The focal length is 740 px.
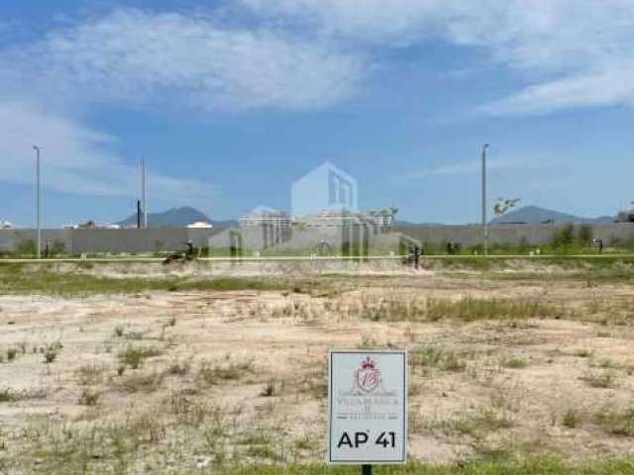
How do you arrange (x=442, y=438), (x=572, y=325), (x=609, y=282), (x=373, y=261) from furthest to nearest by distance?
(x=373, y=261) → (x=609, y=282) → (x=572, y=325) → (x=442, y=438)

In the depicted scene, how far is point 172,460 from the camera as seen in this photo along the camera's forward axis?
7008 millimetres

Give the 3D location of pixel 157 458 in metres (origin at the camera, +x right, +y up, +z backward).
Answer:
(-1.52, -2.10, -7.06)

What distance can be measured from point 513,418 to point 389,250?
4829 centimetres

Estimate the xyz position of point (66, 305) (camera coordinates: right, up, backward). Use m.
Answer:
(-7.82, -2.12, -23.23)

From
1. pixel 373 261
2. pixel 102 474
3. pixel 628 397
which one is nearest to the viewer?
pixel 102 474

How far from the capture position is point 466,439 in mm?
7832

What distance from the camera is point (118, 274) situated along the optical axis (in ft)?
141

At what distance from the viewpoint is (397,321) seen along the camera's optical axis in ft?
61.2

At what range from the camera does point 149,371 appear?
11.7 m

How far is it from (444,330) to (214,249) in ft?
141

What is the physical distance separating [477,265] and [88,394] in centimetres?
3897

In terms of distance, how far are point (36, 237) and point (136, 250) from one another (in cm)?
849

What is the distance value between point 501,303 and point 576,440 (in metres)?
14.9

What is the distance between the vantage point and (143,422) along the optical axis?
8.45 m

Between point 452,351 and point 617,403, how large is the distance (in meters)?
4.35

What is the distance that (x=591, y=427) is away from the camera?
8.39m

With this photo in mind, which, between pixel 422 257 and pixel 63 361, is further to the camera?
pixel 422 257

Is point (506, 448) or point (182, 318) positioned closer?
point (506, 448)

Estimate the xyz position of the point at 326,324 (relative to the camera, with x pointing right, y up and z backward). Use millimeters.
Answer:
(228, -2100, -18000)

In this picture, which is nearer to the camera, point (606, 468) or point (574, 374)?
point (606, 468)

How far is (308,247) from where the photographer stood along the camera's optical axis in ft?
193

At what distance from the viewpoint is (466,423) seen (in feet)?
27.8
